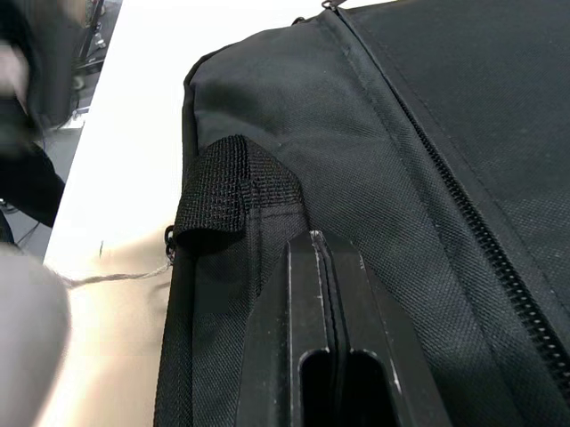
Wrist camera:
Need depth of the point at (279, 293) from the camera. That's 0.07m.
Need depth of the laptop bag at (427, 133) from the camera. That's 0.11m.
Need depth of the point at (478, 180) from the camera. That's 0.10m.
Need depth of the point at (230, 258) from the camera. That's 0.11m.
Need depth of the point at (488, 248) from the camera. That's 0.08m.
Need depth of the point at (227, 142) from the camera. That's 0.13m.
